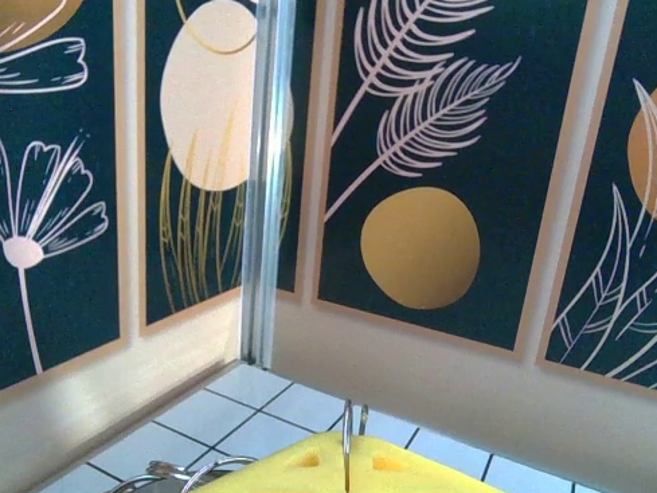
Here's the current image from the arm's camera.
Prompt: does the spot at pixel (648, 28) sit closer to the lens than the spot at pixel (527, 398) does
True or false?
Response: true

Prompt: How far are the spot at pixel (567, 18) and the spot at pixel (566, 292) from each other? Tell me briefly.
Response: Best guess: 13.1 inches.

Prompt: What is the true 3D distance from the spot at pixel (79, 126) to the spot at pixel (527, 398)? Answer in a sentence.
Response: I get 25.7 inches.

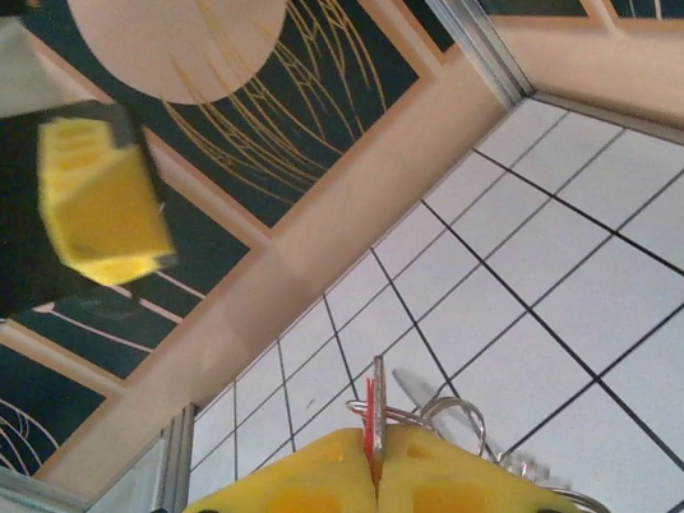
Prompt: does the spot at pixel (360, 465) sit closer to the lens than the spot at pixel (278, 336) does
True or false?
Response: true

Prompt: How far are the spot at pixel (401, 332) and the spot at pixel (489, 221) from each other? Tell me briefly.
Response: Best guess: 6.4 inches.

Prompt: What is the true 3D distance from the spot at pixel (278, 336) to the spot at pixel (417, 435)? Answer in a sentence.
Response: I get 28.1 inches.

